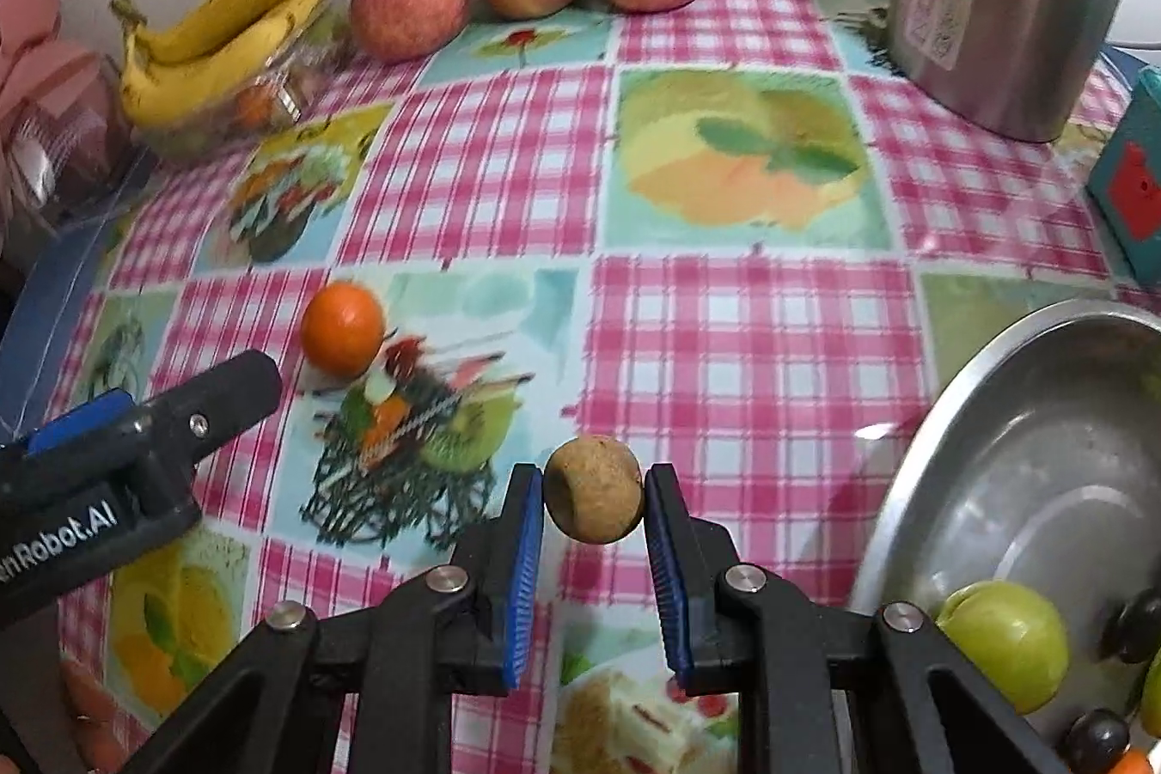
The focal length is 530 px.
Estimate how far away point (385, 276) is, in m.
0.217
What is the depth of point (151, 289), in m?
0.258
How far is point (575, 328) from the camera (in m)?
0.190
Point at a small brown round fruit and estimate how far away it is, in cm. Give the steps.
Location: (591, 481)
Edges: (593, 435), (593, 543)
Apparent span = 543 − 435 = 108 px
True span ≈ 2.5 cm
Distance = focal length × true span / apparent span = 530 × 2.5 / 108 = 12.3 cm
